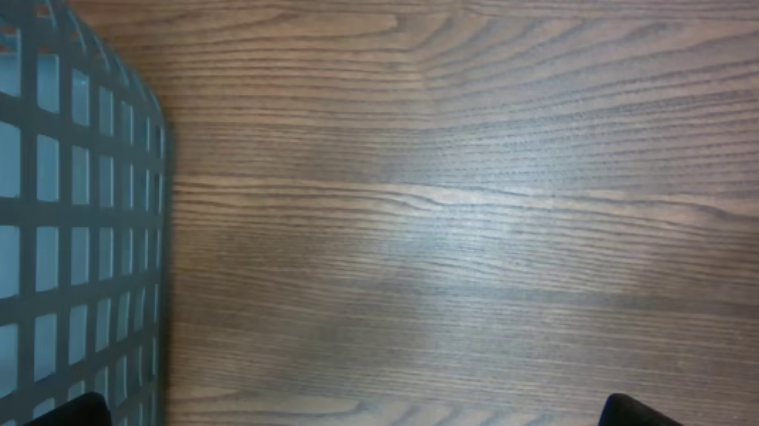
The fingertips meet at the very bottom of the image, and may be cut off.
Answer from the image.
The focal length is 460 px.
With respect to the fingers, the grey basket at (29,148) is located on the left.
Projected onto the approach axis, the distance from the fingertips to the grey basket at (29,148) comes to 12.0 cm.
